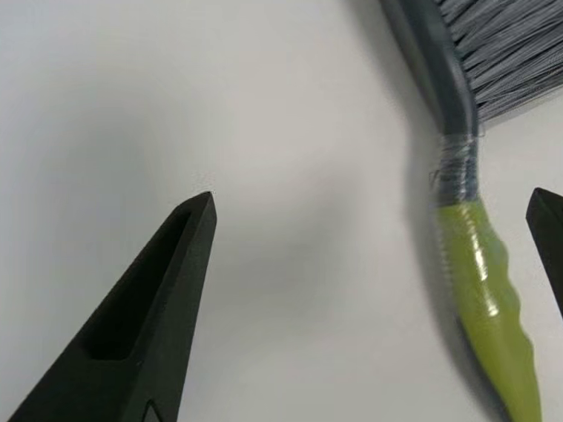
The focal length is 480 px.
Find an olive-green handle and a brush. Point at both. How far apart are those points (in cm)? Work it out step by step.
Olive-green handle: pixel (477, 259), depth ≈ 20.4 cm
Brush: pixel (490, 14), depth ≈ 20.2 cm
Difference in the image plane ≈ 10.4 cm
Depth difference = 20.4 − 20.2 = 0.2 cm
Total distance = √(difference in the image plane² + depth difference²) = √(10.4² + 0.2²) = 10.4 cm
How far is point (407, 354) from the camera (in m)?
0.238
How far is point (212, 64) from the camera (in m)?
0.254
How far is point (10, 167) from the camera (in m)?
0.262
